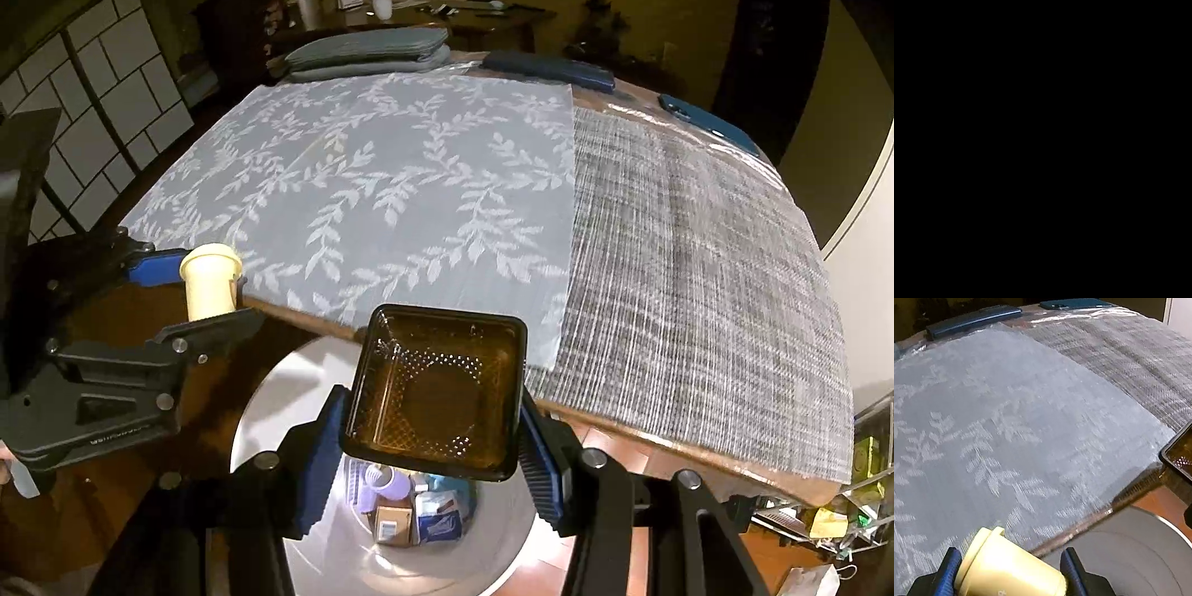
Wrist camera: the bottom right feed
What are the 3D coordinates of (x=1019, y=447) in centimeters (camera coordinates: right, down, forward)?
(-1.7, 0.1, 18.3)

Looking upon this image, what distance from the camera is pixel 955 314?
53.95 inches

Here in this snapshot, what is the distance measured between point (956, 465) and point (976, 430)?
3.7cm

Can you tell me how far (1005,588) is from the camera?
82 mm

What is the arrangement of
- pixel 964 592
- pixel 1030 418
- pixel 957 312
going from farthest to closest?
pixel 957 312
pixel 1030 418
pixel 964 592

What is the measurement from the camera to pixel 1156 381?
25.5 cm

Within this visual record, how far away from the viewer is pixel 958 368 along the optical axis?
274 mm

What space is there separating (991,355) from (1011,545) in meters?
0.254

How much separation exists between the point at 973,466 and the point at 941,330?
28.8cm

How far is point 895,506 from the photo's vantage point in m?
0.148

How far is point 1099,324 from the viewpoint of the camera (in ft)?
1.235

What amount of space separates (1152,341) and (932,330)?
335 millimetres

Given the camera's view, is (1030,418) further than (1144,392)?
No

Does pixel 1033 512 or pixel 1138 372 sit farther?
pixel 1138 372

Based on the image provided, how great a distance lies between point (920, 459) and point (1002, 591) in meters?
0.132

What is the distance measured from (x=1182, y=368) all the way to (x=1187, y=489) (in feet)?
0.770

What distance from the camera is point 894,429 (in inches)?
8.06

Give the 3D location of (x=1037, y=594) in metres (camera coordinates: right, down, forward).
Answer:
(-0.001, 0.054, 0.083)

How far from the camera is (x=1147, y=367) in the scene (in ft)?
0.908

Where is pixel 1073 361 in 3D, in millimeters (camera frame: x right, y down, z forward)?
(36, -97, 278)

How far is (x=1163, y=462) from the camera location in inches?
5.13

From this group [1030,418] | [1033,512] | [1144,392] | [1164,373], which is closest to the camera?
[1033,512]

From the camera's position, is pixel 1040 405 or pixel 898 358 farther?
pixel 898 358
